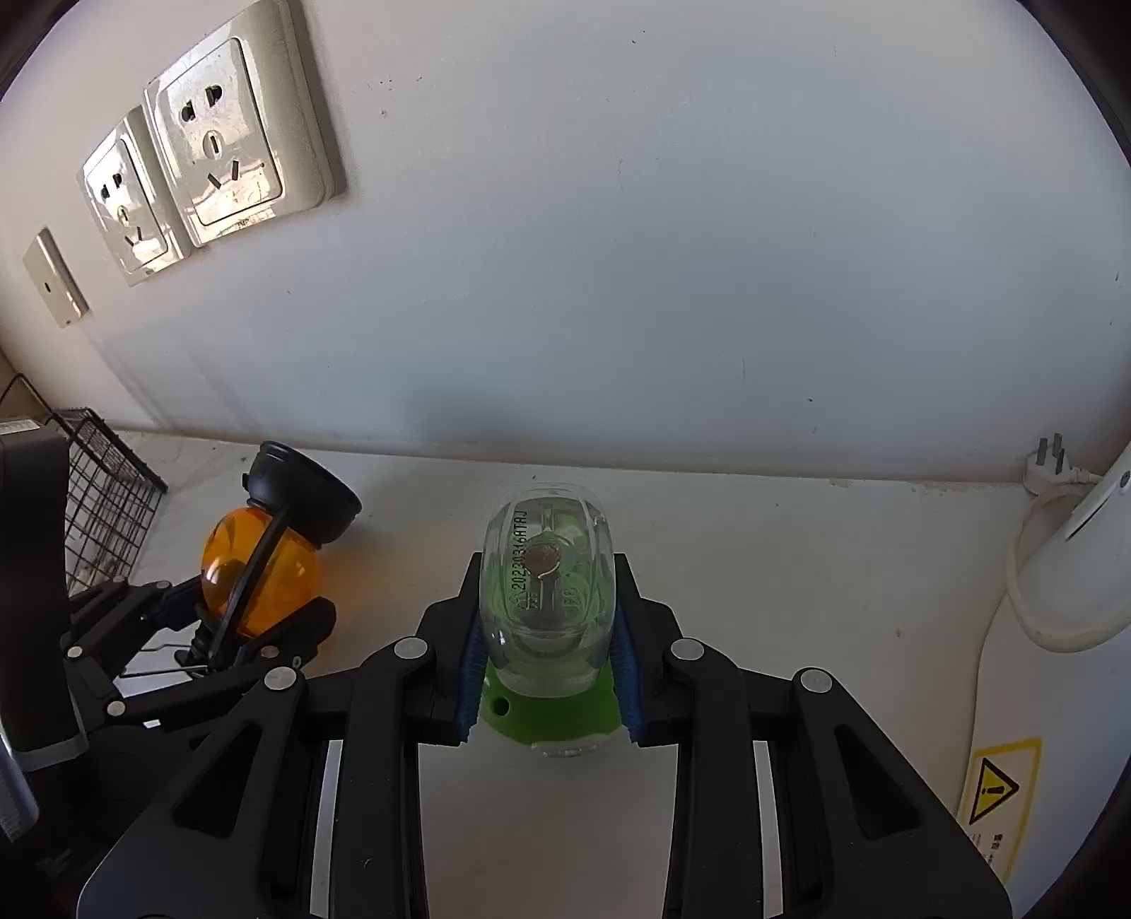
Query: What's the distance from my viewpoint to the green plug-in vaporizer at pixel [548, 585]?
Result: 8.6 cm
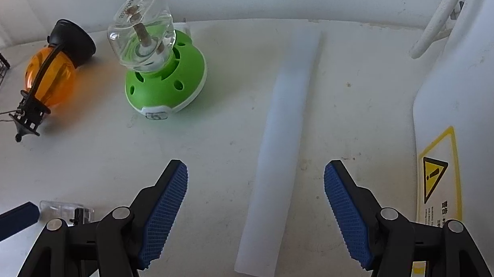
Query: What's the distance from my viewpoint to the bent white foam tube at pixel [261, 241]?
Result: 12.6 cm
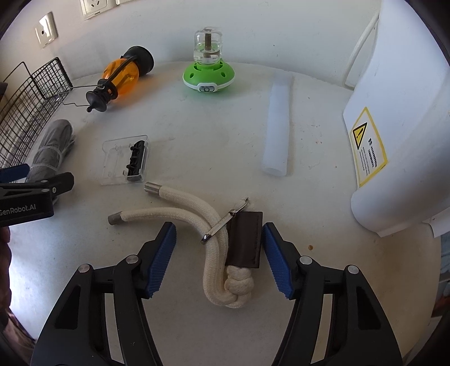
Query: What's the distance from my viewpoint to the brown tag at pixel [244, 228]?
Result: 11.0 cm
